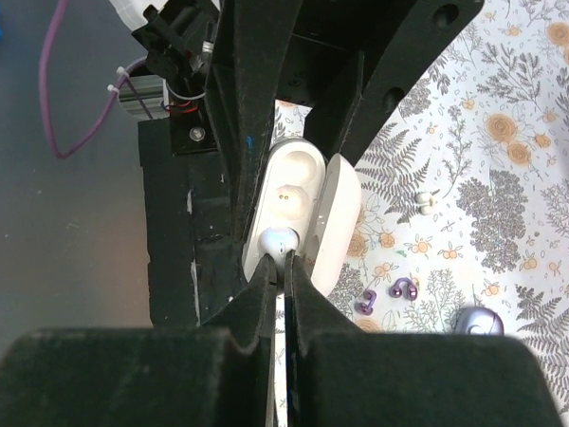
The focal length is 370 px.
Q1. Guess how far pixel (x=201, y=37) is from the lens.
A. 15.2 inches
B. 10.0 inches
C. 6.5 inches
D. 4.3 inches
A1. A

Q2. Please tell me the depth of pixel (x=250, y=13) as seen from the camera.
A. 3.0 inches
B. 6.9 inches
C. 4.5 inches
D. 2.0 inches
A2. C

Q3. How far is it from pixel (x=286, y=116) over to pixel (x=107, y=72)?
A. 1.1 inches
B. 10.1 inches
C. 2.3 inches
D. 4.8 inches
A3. B

